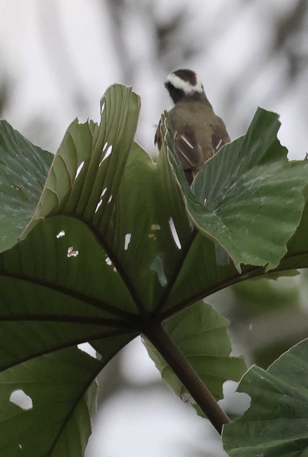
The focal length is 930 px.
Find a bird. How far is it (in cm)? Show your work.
Location: (193, 122)
Endpoints: (182, 68), (191, 183)
Apparent size = sqrt((191 - 182)^2 + (183 - 68)^2) = 115 px
Actual size: about 11.5 cm
Depth = focal length * actual size / apparent size = 930 * 11.5 / 115 = 93.0 cm
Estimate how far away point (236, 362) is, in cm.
60.8
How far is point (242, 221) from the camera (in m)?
0.491
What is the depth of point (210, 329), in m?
0.605
